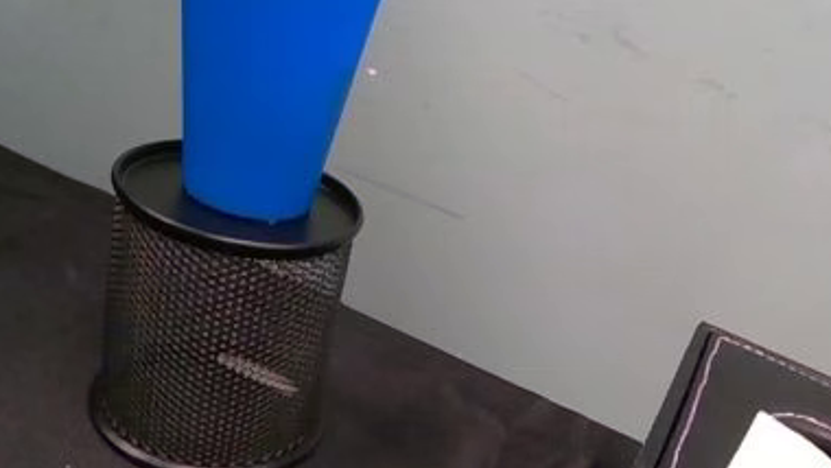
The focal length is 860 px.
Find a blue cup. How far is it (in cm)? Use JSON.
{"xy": [278, 12], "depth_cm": 24.7}
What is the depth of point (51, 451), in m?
0.300
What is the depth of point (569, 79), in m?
0.672
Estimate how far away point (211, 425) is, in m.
0.301
